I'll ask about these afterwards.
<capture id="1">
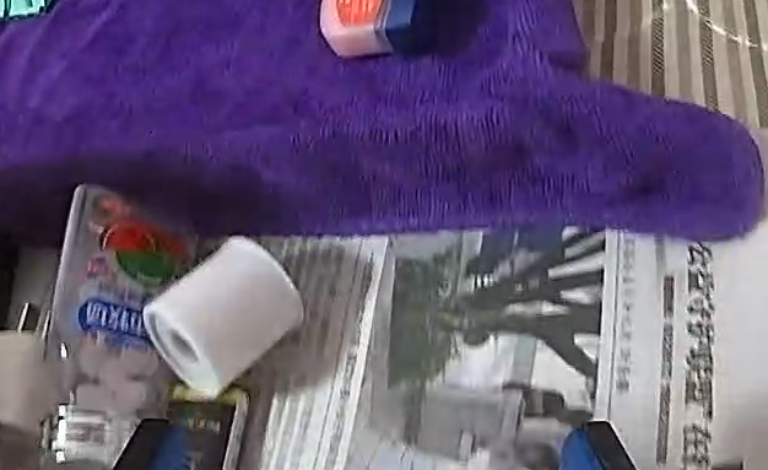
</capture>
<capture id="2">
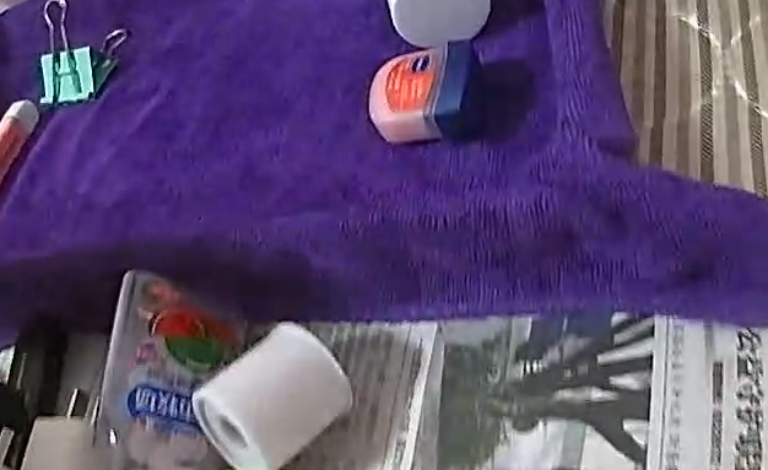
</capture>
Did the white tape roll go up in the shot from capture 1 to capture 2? No.
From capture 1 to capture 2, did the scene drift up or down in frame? Down.
